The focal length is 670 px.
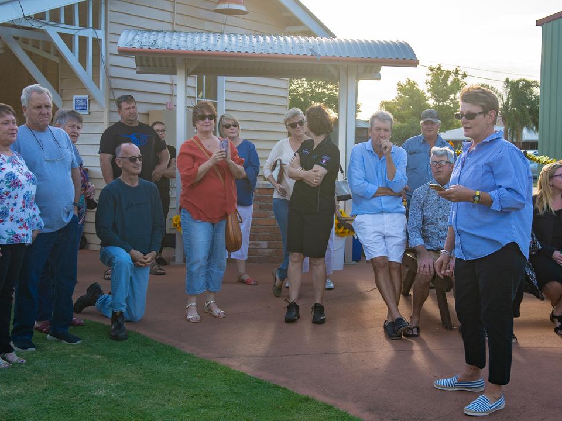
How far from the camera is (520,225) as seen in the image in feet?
12.8

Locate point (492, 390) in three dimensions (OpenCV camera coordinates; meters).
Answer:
(1.28, 1.09, 3.99)

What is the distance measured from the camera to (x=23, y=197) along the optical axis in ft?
15.4

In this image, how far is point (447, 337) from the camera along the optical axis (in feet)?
18.9

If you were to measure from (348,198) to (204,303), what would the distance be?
1.89 metres

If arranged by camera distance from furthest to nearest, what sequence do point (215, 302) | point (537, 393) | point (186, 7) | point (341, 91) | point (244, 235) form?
point (186, 7)
point (341, 91)
point (244, 235)
point (215, 302)
point (537, 393)

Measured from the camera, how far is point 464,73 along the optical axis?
6254 cm

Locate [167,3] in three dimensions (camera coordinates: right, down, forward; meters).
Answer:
(-2.00, -3.66, 11.90)

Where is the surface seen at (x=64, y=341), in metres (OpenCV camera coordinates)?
(-1.72, 1.04, 5.41)

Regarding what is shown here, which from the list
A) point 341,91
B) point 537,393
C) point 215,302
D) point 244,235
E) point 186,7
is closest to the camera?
point 537,393

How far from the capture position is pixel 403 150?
618cm

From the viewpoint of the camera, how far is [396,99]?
62.9 metres

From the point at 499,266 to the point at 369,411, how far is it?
1.17 metres

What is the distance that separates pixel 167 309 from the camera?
6774 millimetres

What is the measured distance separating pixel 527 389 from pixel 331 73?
695 cm

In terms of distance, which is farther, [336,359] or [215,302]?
[215,302]

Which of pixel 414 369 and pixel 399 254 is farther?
pixel 399 254

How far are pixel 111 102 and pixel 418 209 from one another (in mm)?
6461

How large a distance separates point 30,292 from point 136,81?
6859 mm

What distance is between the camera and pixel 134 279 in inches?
235

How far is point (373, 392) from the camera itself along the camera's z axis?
435 centimetres

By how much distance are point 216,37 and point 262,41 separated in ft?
2.12

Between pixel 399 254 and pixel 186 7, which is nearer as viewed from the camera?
pixel 399 254
